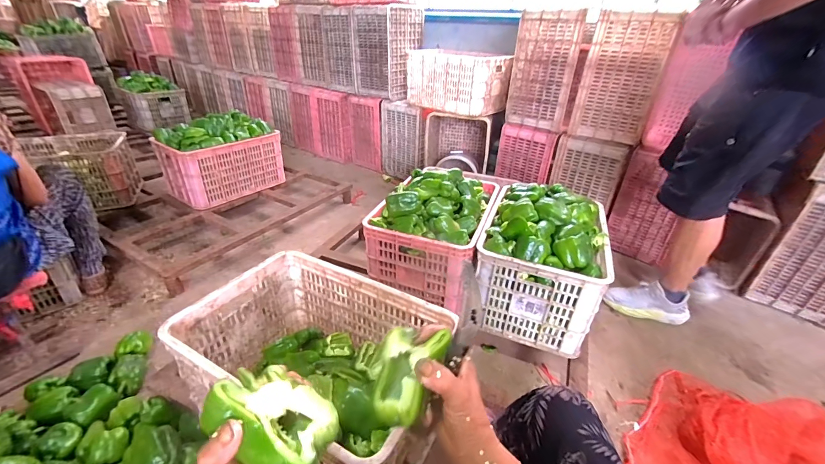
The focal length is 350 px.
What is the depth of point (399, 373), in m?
0.347
